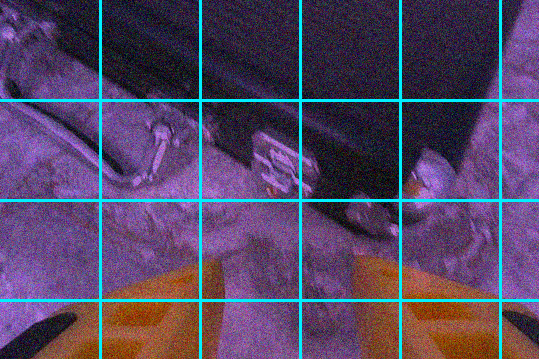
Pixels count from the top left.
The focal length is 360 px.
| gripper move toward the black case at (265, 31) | 1 centimeter to the left, then 5 centimeters up, then 7 centimeters forward |
